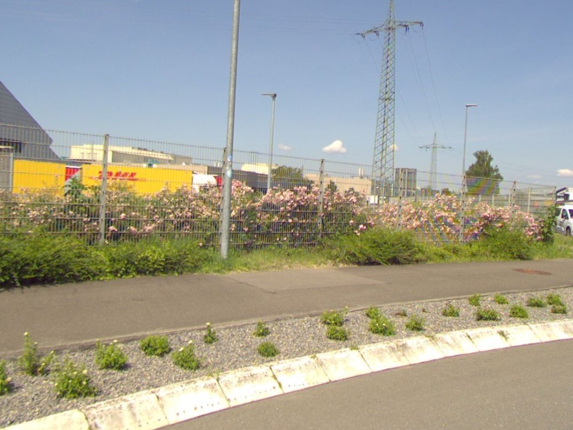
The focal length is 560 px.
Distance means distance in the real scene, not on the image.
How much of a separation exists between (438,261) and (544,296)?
340 cm

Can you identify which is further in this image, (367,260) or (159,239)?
(367,260)

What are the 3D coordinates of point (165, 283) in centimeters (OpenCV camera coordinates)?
(-162, 88, 752)

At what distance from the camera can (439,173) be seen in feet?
45.3

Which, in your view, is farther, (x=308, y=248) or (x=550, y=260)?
(x=550, y=260)

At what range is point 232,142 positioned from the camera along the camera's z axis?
9200 mm

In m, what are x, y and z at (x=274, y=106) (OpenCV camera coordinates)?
(-0.44, -3.75, 20.01)

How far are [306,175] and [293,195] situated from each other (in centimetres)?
46

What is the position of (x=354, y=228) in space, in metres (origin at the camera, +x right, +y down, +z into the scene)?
(1.43, 0.26, 11.94)

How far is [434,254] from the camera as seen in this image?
12.7 meters

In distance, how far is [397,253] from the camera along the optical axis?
11311mm

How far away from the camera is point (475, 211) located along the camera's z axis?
15.4 metres

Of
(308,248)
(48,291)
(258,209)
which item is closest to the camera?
(48,291)

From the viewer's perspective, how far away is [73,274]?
7.45 metres

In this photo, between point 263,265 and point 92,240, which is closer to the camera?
point 92,240

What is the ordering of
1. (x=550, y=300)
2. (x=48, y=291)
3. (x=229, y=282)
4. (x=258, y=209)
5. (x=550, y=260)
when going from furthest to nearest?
(x=550, y=260) > (x=258, y=209) > (x=550, y=300) > (x=229, y=282) > (x=48, y=291)

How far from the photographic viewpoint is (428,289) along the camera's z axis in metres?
8.57

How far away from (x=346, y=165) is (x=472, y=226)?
522 cm

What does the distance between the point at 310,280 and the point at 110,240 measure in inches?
123

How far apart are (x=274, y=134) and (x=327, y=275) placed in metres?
11.7

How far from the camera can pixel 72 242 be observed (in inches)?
298

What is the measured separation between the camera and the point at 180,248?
28.7 ft

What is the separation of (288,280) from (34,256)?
3.55 metres
